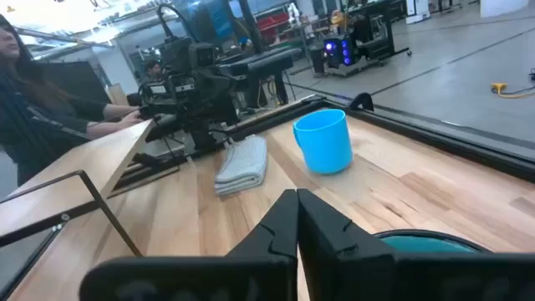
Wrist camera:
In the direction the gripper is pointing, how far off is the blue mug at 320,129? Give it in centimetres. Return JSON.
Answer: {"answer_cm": 30.9}
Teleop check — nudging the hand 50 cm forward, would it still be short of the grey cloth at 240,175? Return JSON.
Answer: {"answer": false}
